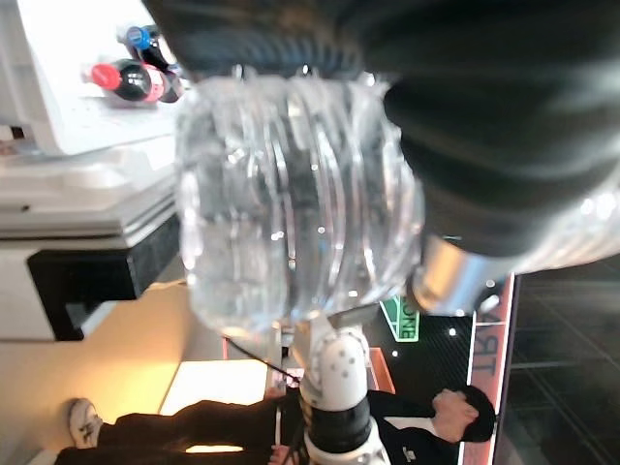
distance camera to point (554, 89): 56mm.
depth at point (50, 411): 1037mm.
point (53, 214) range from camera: 157mm.
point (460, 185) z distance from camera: 80mm.
